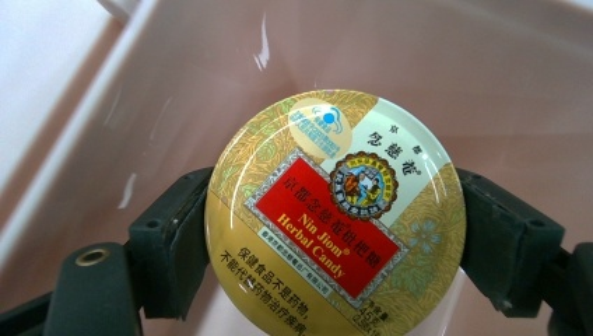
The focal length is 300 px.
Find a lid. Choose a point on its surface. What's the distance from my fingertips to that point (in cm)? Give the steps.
Where the fingertips would meet: at (324, 185), depth: about 11.2 cm
Lid: at (336, 210), depth: about 7.6 cm
Forward = object depth - fingertip depth = 7.6 - 11.2 = -3.6 cm
Right of the fingertips: about 0.0 cm
Down from the fingertips: about 0.4 cm
Straight-line distance = sqrt(forward^2 + right^2 + down^2) = sqrt((-3.6)^2 + 0.0^2 + 0.4^2) = 3.6 cm
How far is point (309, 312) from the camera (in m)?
0.076
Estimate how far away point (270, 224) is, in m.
0.076
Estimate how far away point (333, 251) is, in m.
0.076
